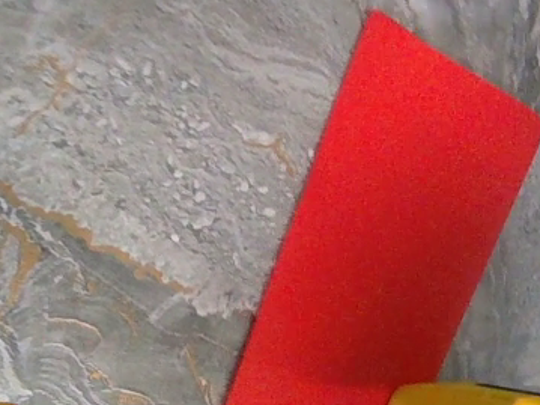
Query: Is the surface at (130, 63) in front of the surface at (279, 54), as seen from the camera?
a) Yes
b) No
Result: a)
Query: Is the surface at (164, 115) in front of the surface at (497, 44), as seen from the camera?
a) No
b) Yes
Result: b)
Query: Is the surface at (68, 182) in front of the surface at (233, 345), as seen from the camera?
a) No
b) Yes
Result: b)
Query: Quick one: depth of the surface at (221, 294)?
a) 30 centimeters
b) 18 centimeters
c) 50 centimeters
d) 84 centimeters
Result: b)
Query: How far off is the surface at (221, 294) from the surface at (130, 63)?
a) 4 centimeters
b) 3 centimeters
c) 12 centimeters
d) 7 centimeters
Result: d)
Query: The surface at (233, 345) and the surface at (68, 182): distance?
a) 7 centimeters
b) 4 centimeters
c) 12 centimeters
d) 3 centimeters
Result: a)
